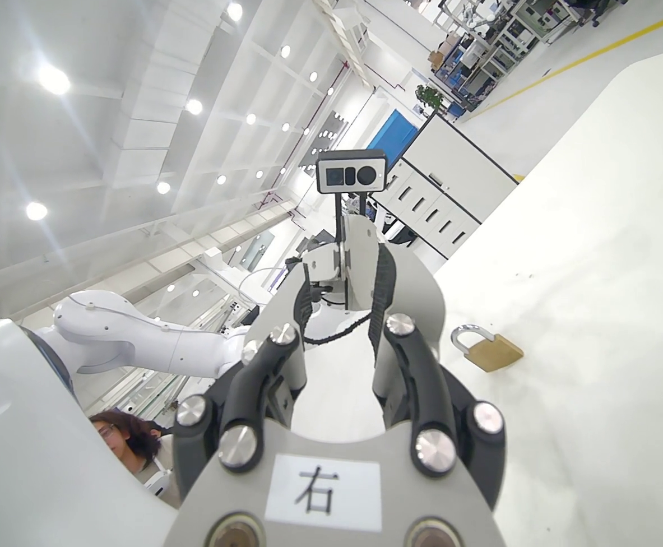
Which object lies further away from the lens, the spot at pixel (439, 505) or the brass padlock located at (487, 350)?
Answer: the brass padlock located at (487, 350)
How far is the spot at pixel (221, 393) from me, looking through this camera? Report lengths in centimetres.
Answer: 8 centimetres
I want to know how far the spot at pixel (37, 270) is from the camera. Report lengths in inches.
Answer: 112 inches
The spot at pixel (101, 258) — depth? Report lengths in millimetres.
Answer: 3611 millimetres
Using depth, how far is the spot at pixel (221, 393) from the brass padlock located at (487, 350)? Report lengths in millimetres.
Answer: 265 millimetres
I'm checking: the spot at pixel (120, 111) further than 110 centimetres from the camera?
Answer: yes
